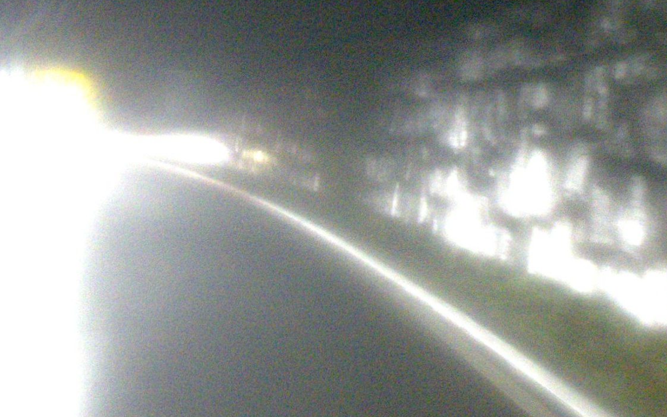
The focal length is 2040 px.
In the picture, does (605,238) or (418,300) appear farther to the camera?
(418,300)

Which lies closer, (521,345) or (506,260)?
(521,345)

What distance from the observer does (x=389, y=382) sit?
39.3 ft

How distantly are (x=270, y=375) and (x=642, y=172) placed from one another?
130 inches

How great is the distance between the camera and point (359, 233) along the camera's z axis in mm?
25615

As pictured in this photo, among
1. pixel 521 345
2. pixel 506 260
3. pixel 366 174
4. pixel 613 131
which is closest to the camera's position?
pixel 521 345

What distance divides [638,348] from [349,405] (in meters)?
2.25

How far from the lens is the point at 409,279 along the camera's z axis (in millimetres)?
19047

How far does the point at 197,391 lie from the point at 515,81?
33.8 feet

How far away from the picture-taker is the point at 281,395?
1160cm

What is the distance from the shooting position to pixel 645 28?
15259 millimetres

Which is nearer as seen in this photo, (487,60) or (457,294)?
(457,294)

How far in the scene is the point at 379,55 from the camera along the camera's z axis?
3372cm

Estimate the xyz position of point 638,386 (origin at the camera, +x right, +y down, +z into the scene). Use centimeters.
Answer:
(158, 91, 1063)

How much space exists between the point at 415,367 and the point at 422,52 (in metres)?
17.6

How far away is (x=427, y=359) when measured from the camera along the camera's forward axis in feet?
43.0

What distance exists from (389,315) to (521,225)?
3.65 metres

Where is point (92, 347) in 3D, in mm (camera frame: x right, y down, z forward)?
(-1609, 921, 13593)

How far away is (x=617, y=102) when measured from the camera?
51.9 feet

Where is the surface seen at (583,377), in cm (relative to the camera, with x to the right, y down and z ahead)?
(143, 96, 1179)

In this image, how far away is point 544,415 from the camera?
35.1ft

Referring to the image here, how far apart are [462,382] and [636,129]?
11.2ft

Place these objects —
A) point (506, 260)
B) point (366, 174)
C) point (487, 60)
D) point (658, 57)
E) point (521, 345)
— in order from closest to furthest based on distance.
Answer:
point (521, 345)
point (658, 57)
point (506, 260)
point (487, 60)
point (366, 174)
